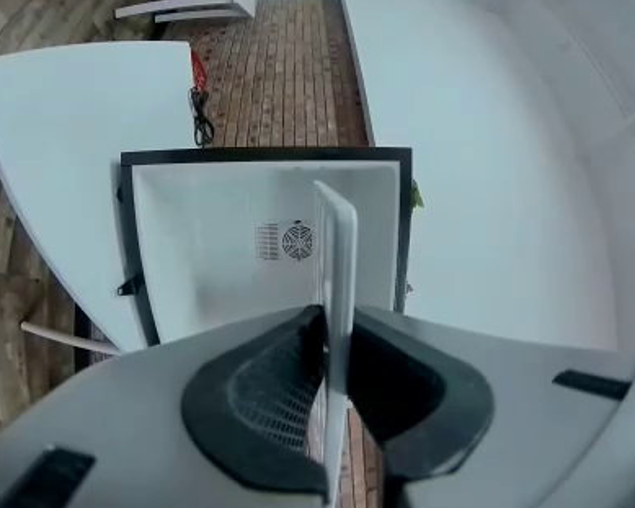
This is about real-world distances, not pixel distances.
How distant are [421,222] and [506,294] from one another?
549 mm

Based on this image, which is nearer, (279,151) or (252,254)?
(279,151)

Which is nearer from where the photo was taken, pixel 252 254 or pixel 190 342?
pixel 190 342

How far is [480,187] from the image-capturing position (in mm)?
1061

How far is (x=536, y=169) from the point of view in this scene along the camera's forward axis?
1.118m

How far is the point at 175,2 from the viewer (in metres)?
0.763

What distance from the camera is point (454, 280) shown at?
0.991m

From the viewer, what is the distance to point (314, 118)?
1160mm

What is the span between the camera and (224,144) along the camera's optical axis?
1068 millimetres

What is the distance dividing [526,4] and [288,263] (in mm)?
2981

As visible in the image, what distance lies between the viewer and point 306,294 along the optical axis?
0.645 meters

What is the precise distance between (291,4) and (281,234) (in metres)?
2.078

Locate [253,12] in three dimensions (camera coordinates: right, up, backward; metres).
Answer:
(-0.512, 1.744, -1.235)

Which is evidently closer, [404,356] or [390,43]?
[404,356]

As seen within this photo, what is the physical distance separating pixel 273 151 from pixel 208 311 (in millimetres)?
460

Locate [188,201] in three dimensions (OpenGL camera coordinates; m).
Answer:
(-0.292, 0.107, -0.513)

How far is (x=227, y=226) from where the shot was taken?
1.840 feet

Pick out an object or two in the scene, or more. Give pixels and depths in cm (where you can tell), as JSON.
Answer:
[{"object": "shelf", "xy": [333, 265]}, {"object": "fridge", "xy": [250, 242], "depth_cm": 58.3}]
